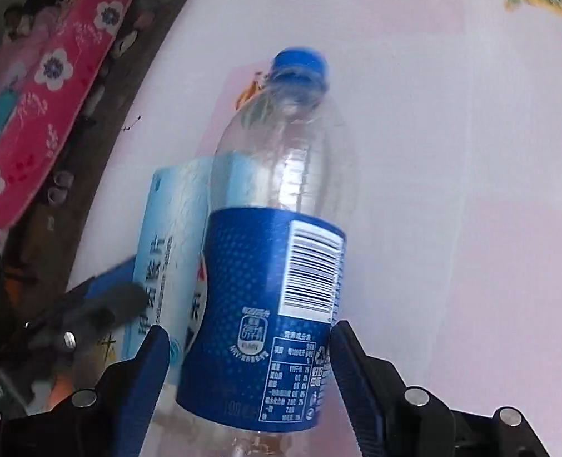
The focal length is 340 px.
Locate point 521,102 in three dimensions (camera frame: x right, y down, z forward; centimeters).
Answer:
(12.9, -6.8, 13.9)

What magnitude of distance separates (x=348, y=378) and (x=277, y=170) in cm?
7.6

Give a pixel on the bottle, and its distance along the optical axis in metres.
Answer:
(272, 303), 0.110 metres

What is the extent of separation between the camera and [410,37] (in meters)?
0.190

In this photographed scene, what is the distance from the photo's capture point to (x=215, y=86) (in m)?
0.285

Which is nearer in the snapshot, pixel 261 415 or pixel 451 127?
pixel 261 415

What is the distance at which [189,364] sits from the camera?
0.371 feet

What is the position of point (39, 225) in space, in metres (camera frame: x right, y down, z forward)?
(-1.345, -0.033, 1.564)

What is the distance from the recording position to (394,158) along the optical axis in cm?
17.4

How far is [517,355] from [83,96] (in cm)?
215.5

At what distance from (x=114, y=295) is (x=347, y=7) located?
0.263 m

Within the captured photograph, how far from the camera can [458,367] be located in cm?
12.5

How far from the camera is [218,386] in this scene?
105mm

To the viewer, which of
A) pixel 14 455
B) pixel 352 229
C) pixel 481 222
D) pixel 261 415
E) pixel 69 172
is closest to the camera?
pixel 14 455

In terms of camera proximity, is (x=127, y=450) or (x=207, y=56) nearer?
(x=127, y=450)

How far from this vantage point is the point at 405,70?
0.185m

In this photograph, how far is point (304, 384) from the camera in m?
0.109

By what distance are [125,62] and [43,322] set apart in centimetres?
220.9
